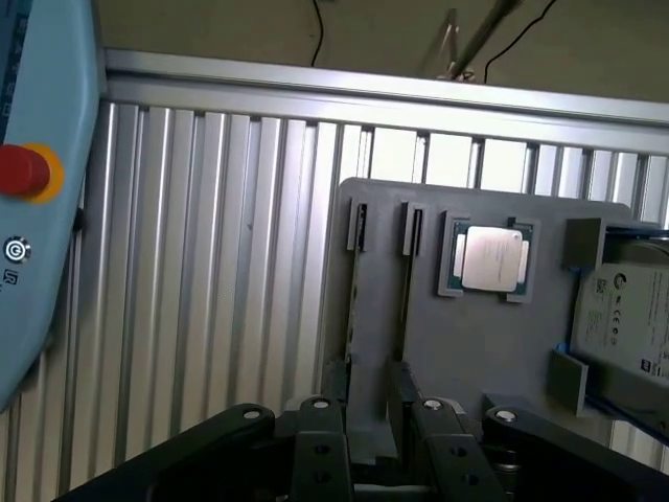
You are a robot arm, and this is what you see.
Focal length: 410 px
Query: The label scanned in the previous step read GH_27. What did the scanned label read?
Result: The scanned label read GH_27.
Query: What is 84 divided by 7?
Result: 84 divided by 7 is 12.
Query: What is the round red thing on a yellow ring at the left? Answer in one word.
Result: Button
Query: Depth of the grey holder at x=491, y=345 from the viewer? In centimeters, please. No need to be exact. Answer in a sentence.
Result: From the lens, the grey holder at x=491, y=345 is about 29 centimeters away.
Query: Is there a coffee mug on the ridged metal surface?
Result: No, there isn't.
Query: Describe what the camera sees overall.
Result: The camera looks down at a ridged metal work surface with a grey fixture plate holding computer parts, including a processor and a hard drive. Black gripper parts reach in from the bottom, and part of a light blue control panel is visible on the left.
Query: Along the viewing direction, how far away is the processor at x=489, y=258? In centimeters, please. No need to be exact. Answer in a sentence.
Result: The distance from the camera to the processor at x=489, y=258 comes out to 27 centimeters.
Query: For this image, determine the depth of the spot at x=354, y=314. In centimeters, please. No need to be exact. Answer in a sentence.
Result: Measured from the camera, the spot at x=354, y=314 is 29 centimeters away.
